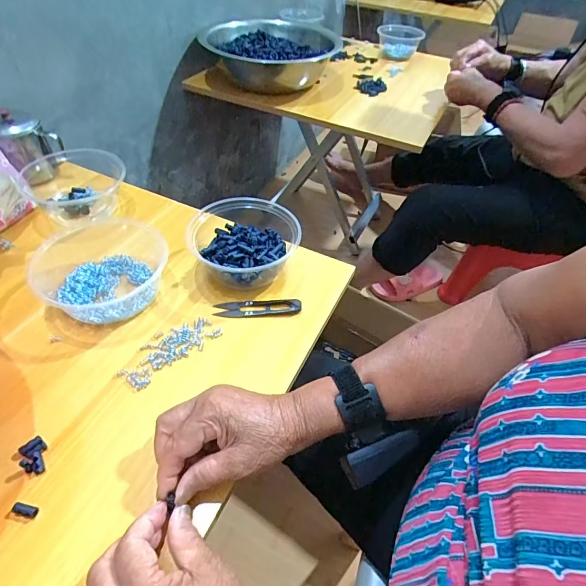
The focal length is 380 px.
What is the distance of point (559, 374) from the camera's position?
0.209 metres

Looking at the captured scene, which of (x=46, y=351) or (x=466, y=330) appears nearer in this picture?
(x=466, y=330)

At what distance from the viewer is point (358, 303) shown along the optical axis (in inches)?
33.19

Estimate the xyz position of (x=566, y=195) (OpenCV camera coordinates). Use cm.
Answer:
(55.2, -19.7, 77.6)

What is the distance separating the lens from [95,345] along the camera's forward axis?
41.7cm

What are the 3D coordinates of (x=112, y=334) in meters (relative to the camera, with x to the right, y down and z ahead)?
(-0.200, 0.046, 0.426)

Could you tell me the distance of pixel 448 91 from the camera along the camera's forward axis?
0.831 m

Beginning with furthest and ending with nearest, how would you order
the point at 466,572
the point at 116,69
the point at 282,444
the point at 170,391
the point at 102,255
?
the point at 116,69
the point at 102,255
the point at 170,391
the point at 282,444
the point at 466,572

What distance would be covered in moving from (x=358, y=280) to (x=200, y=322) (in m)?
0.658

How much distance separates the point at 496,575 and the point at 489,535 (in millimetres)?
18

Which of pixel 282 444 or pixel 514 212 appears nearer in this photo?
pixel 282 444

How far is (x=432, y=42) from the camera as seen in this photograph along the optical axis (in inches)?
76.64

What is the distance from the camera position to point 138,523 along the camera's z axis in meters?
0.282

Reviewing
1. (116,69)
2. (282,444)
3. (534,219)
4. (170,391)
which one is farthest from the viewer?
(534,219)

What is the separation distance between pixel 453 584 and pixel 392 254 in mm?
774

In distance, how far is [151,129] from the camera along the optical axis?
0.865 meters

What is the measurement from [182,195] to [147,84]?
0.302 m

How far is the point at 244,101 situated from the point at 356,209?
0.677 meters

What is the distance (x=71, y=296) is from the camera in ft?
1.424

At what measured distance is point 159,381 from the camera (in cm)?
39.3

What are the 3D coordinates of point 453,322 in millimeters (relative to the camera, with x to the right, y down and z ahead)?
(137, 25, 327)

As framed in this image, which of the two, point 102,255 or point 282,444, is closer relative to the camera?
point 282,444

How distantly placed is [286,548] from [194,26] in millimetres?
1076
